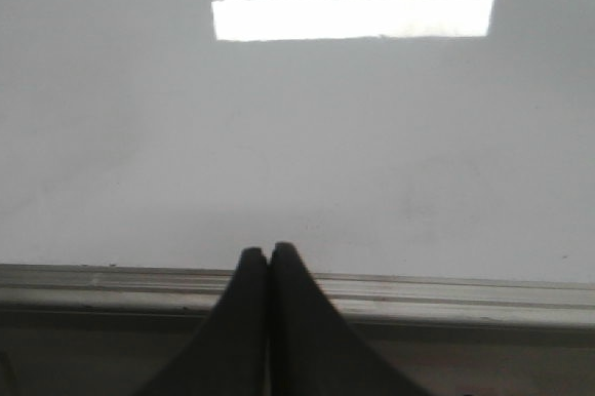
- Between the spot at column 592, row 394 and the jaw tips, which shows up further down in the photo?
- the spot at column 592, row 394
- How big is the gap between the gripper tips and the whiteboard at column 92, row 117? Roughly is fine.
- approx. 18 centimeters
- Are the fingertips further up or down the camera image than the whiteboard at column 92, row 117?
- down
